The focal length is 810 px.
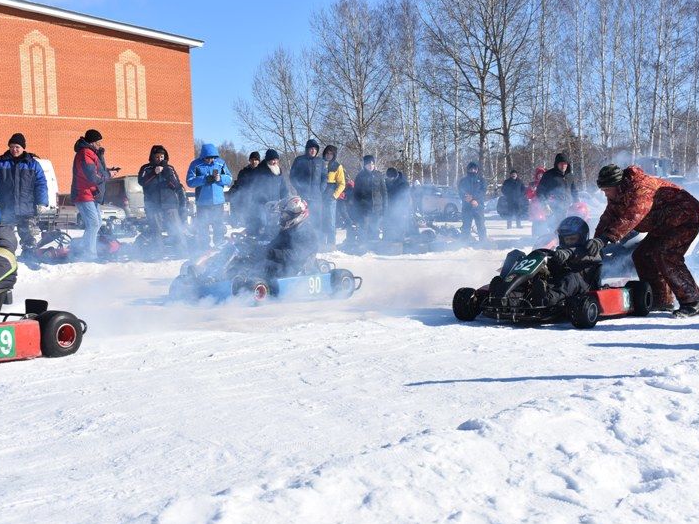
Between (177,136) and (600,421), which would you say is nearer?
(600,421)

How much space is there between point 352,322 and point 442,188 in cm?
2277

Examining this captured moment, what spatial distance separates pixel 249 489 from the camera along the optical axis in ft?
9.02

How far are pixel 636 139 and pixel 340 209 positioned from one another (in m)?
18.8

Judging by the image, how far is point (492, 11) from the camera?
88.0 feet

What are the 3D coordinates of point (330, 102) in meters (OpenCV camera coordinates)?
(-0.79, -6.59, 33.51)

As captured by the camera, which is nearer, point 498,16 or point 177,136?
point 498,16

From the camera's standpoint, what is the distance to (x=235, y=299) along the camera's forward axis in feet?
26.9

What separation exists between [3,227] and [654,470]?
4.64m

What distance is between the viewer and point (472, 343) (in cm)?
584

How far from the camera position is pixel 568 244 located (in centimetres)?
721

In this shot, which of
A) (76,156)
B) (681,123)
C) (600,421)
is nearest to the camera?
(600,421)

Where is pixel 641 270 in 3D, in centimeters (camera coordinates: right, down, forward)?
(274, 8, 765)

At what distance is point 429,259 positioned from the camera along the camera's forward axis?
42.1ft

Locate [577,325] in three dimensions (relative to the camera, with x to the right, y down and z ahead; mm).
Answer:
(1836, 511, 6561)

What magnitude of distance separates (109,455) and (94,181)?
8793 mm

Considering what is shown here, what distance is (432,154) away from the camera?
1466 inches

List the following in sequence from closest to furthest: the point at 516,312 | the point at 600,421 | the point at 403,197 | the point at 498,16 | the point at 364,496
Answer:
the point at 364,496
the point at 600,421
the point at 516,312
the point at 403,197
the point at 498,16

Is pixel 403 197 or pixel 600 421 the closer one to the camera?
pixel 600 421

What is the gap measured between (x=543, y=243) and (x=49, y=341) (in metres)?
5.43

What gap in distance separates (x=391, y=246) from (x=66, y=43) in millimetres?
22565

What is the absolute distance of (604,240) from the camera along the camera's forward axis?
7.02 metres

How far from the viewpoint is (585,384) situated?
444 centimetres
